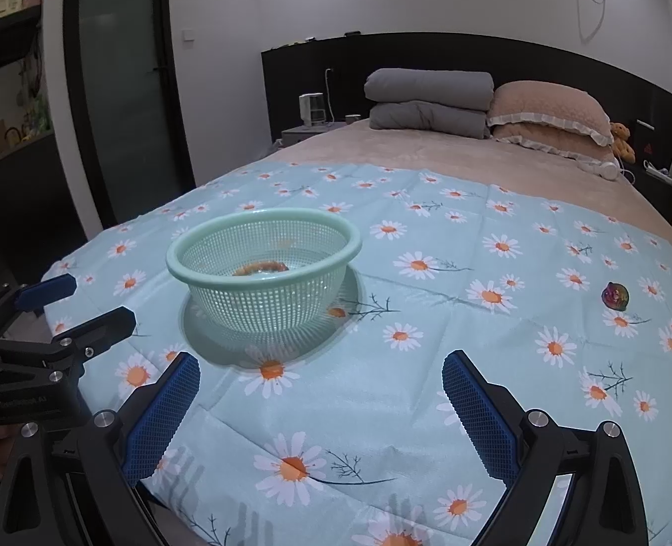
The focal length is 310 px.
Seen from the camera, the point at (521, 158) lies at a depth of 92.3 centimetres.
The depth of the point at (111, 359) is 27.8 centimetres.
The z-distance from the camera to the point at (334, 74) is 174.8 centimetres.
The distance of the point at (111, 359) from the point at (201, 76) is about 196.8 centimetres.
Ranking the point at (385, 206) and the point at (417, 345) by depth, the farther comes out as the point at (385, 206).
